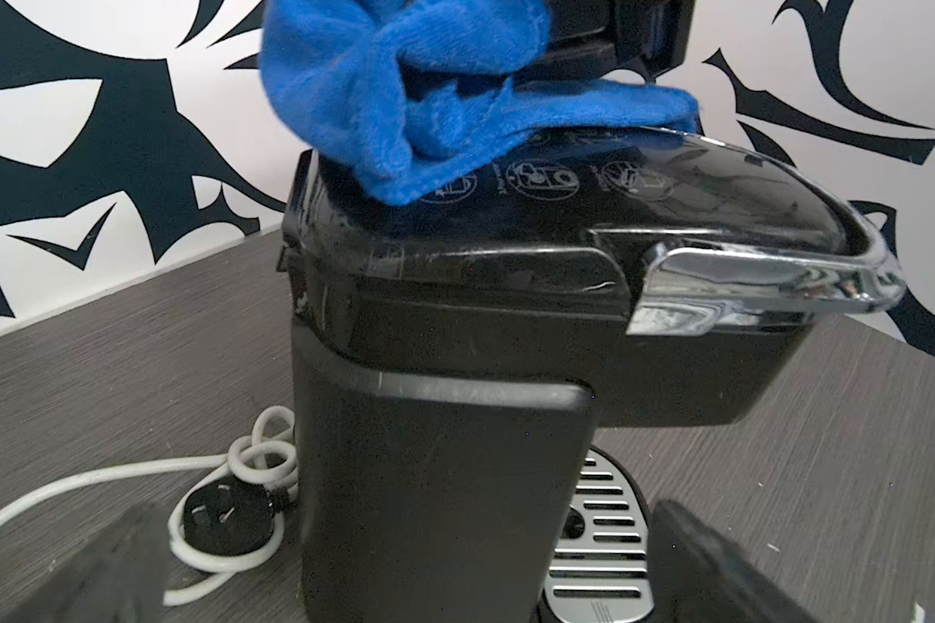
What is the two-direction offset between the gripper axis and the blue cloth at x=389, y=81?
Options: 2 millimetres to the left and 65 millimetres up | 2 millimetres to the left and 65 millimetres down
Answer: 2 millimetres to the left and 65 millimetres up
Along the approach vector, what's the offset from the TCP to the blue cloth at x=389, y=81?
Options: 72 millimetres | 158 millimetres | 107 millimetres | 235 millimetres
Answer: 72 millimetres
